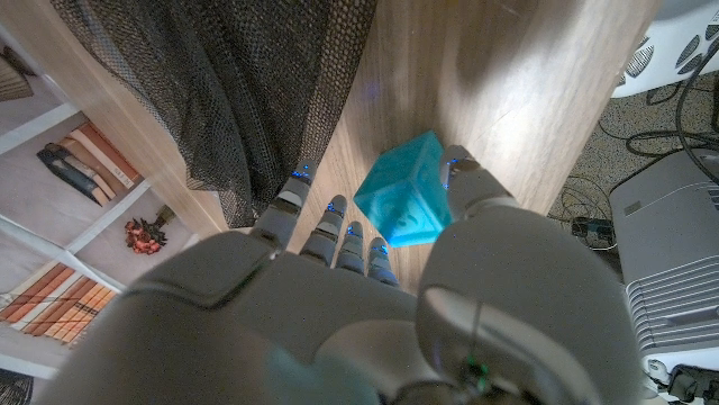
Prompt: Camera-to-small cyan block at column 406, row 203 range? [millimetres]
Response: approx. 163 mm

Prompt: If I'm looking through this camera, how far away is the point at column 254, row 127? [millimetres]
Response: approx. 233 mm

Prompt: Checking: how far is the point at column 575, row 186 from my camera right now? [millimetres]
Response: approx. 1056 mm

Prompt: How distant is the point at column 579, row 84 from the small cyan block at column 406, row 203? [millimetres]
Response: approx. 105 mm

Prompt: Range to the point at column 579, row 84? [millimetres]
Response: approx. 128 mm

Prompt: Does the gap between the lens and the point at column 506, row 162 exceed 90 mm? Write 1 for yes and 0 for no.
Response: 1

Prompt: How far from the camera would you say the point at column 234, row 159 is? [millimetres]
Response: approx. 267 mm

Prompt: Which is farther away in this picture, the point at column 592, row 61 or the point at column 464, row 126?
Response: the point at column 464, row 126

